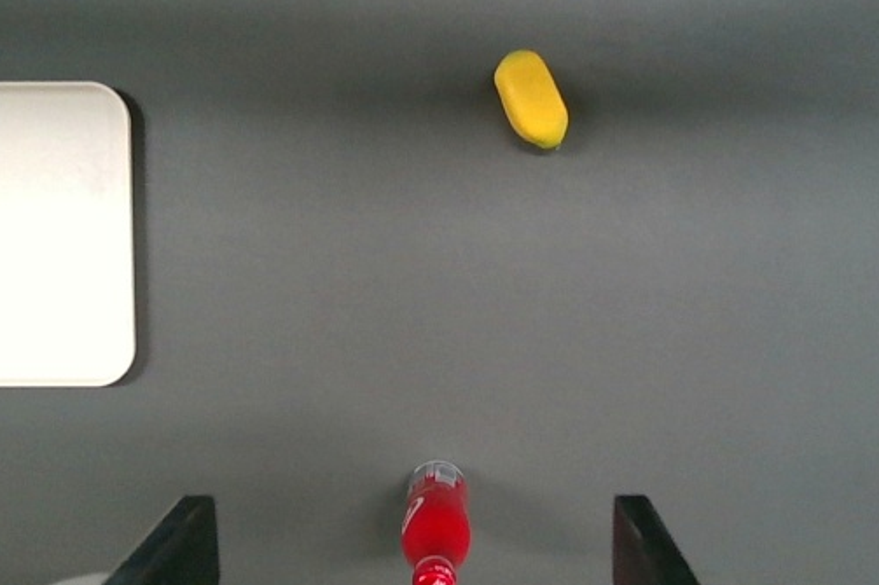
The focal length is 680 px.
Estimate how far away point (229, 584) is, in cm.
60.8
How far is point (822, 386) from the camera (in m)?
0.612
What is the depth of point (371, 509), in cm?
60.8
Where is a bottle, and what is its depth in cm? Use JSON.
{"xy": [436, 524], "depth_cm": 48.0}
